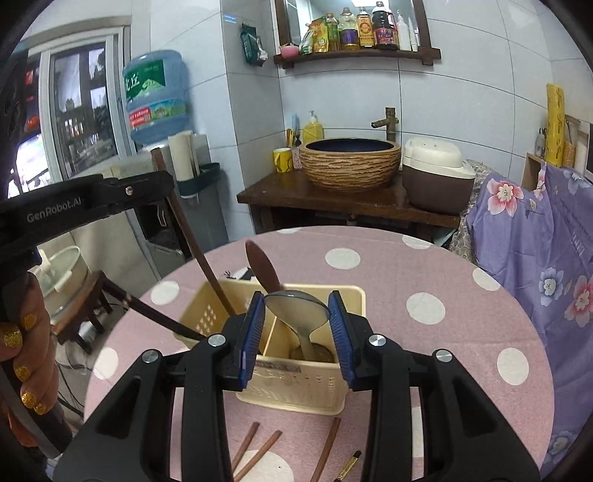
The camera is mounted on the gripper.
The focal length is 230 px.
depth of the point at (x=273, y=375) 149 mm
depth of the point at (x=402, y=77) 737 mm
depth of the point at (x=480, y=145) 727 mm
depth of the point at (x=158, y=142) 715 mm
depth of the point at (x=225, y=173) 906 mm
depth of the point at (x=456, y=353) 236 mm
